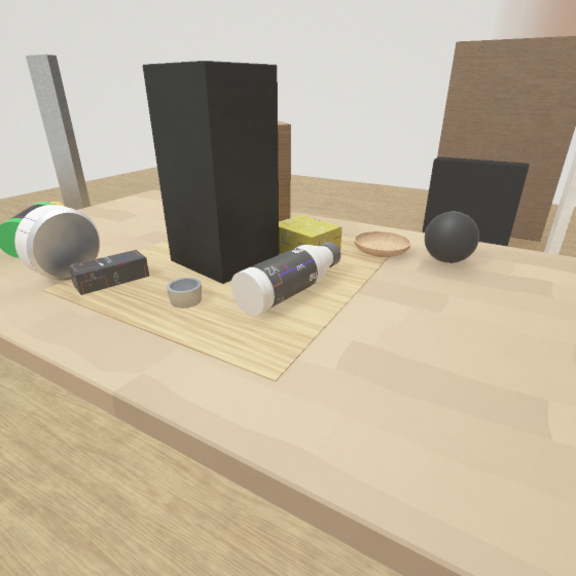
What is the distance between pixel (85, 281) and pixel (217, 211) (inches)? 6.6
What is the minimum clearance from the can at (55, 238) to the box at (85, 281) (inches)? 0.6
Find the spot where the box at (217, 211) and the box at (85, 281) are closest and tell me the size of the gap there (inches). 1.6
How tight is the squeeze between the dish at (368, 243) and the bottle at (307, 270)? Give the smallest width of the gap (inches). 2.6
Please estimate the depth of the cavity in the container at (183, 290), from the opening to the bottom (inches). 0.6
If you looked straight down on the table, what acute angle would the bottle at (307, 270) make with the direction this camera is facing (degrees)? 41
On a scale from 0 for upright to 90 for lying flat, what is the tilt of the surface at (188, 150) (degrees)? 0
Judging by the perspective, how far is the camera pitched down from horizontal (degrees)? 27
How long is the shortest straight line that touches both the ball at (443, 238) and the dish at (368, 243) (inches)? 0.7
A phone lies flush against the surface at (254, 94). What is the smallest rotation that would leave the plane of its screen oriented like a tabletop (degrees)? 90
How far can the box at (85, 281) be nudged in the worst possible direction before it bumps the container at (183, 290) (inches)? 2.7
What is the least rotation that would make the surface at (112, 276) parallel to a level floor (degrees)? 90
